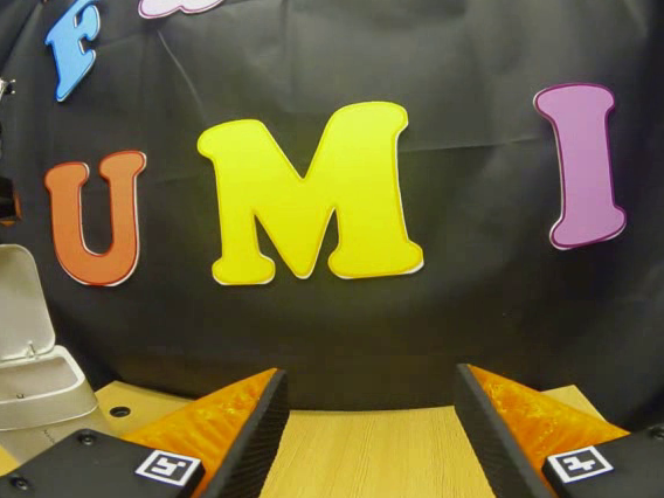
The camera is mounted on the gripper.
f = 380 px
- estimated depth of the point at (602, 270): 56.1 centimetres
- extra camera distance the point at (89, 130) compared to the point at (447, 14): 12.2 centimetres
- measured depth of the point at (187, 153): 65.0 centimetres
